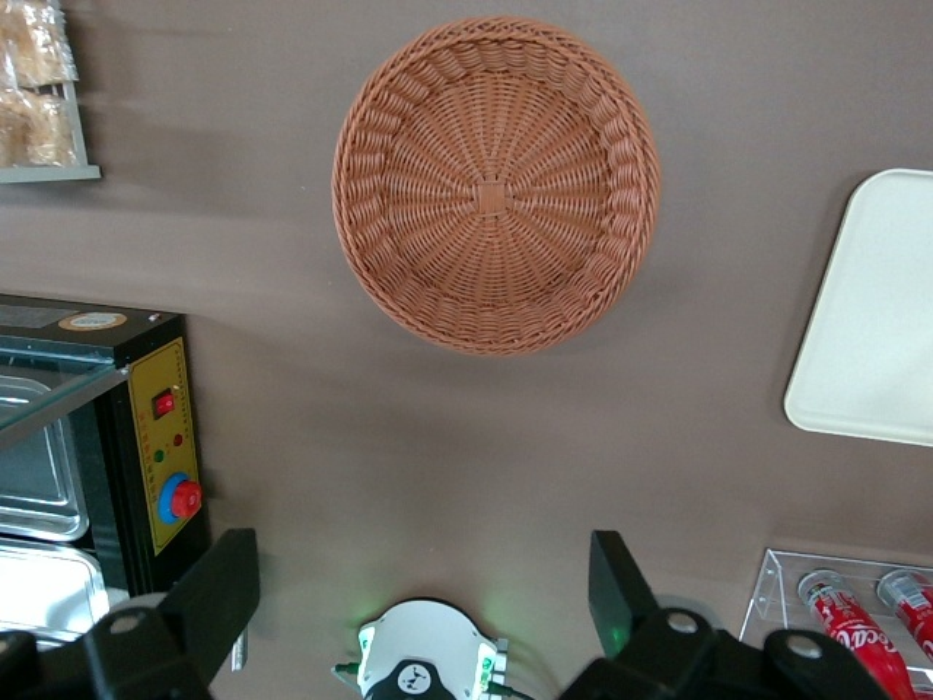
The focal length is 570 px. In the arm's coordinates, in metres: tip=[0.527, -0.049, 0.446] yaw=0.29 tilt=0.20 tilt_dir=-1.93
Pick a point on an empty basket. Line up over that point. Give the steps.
Empty basket: at (496, 187)
Spot straight below the gripper: (508, 272)
Offset right in the image ≈ -0.012 m
Offset up in the image ≈ 0.083 m
Image right, in the arm's axes = (cos(yaw), sin(yaw)) = (cos(0.29), sin(0.29)) = (0.958, 0.286)
Image up, in the arm's axes = (-sin(yaw), cos(yaw)) = (-0.286, 0.958)
Move = offset right × image right + offset up × image up = -0.012 × (0.958, 0.286) + 0.083 × (-0.286, 0.958) = (-0.035, 0.076) m
Goal = tip + move = (0.527, -0.049) + (-0.035, 0.076) = (0.492, 0.027) m
Distance to move = √((-0.035)² + 0.076²) = 0.084 m
Lined up before the move (within 0.02 m)? 0.084 ≥ 0.02, so no
